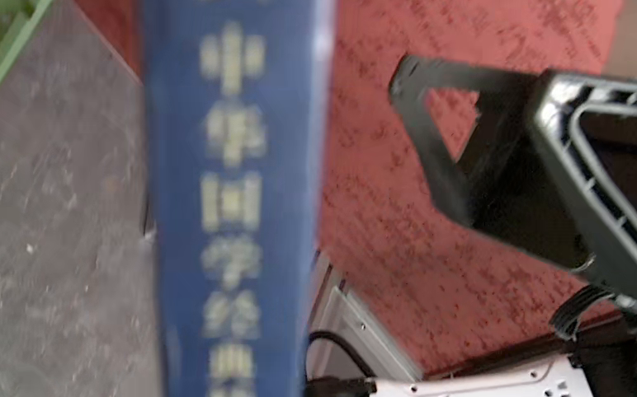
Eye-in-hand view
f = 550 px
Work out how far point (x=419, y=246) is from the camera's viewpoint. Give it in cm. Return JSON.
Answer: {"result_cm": 80.0}
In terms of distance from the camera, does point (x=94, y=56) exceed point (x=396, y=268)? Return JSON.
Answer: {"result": false}
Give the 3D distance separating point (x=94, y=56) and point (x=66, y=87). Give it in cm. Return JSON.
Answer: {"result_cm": 7.5}
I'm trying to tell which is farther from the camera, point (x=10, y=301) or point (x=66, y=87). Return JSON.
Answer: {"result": "point (x=66, y=87)"}
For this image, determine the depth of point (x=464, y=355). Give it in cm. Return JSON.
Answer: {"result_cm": 87.6}
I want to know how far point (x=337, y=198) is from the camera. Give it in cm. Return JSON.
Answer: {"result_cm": 79.3}
